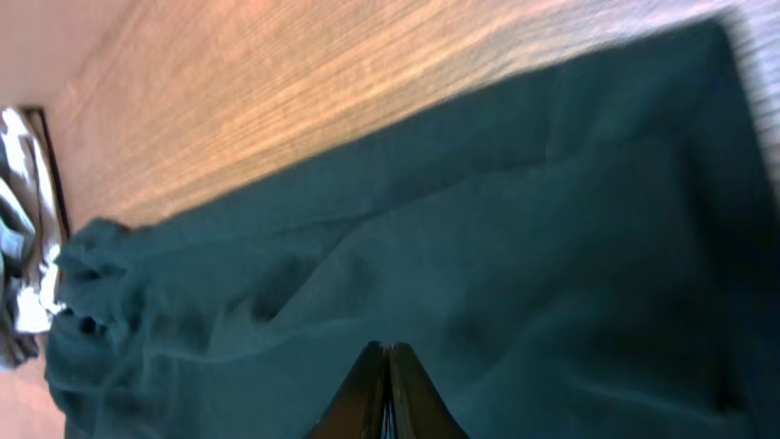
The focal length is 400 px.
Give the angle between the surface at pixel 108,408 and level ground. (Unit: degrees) 18 deg
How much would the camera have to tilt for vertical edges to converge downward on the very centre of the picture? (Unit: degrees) 36 deg
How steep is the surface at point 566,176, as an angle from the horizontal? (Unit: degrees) 6 deg
